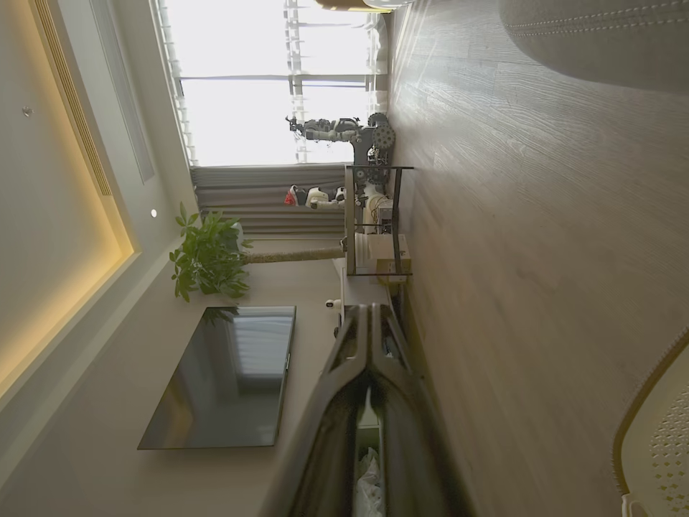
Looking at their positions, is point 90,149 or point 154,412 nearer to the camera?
point 154,412

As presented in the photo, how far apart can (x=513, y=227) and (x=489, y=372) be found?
49.3 centimetres

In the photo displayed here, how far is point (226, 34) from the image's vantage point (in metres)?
3.415

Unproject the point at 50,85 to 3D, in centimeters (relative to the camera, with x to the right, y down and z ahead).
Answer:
(-225.9, -133.5, 281.3)

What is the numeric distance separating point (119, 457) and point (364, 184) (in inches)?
110.26

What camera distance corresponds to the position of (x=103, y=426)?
2.346 metres

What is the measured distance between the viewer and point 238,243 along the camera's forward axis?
3.659 meters

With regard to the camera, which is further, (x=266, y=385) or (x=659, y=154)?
(x=266, y=385)

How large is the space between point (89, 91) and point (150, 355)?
2.206m

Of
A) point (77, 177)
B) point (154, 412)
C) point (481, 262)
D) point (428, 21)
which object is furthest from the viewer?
point (77, 177)

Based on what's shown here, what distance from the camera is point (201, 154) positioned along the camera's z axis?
4031 mm

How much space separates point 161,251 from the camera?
160.10 inches

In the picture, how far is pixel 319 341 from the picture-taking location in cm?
258.6

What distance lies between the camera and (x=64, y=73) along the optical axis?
9.217 ft

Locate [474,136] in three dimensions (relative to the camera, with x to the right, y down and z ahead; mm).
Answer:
(440, -412, 1176)

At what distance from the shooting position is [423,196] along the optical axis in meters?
2.011

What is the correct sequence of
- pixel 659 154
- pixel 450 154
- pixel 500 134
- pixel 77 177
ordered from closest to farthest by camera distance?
pixel 659 154
pixel 500 134
pixel 450 154
pixel 77 177

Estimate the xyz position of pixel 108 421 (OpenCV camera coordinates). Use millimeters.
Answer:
(-1519, 1054, 2370)

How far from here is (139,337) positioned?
10.061 ft

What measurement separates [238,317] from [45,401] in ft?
4.467

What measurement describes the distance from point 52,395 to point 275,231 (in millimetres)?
2393

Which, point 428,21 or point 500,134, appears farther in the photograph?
point 428,21

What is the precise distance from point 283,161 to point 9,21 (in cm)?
228.5
